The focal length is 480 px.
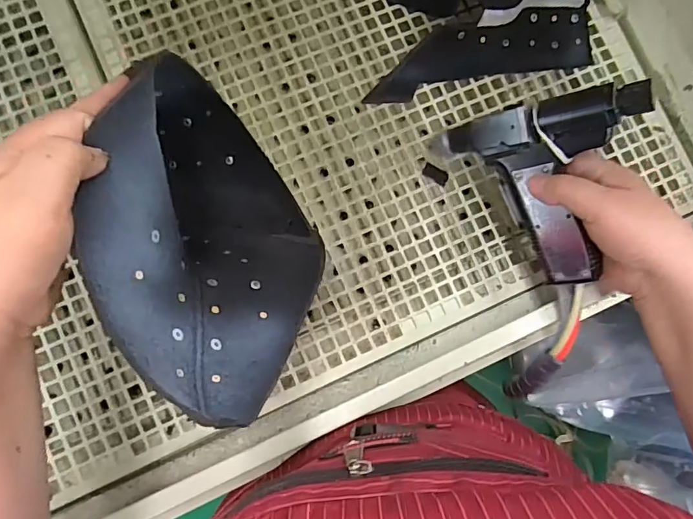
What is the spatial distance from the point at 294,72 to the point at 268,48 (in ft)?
0.103

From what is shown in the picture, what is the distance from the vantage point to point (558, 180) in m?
0.311

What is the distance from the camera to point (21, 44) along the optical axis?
1.411 ft

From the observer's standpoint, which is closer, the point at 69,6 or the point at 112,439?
the point at 112,439

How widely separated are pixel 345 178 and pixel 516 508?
0.960ft

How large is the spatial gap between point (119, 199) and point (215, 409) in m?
0.119

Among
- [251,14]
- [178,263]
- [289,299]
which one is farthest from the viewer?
[251,14]

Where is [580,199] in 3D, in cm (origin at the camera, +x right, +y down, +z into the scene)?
(14.9, -3.8, 29.4)

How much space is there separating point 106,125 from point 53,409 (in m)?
0.252

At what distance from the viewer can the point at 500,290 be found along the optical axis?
1.318 ft

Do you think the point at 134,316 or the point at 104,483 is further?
the point at 104,483

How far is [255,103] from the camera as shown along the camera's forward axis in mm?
422

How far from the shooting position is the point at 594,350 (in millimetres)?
750

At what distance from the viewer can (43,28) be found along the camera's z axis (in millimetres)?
433

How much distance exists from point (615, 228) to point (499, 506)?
184 millimetres

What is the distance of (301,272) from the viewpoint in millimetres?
354

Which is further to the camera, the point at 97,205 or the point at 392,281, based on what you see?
the point at 392,281

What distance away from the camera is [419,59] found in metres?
0.413

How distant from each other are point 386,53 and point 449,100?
0.071 meters

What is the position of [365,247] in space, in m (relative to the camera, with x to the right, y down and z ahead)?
(0.017, -0.010, 0.405)

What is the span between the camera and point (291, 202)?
0.386 meters

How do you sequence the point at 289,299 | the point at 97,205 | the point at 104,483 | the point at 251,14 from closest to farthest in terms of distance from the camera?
the point at 97,205, the point at 289,299, the point at 104,483, the point at 251,14

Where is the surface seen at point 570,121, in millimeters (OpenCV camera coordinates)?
(146, -90, 302)
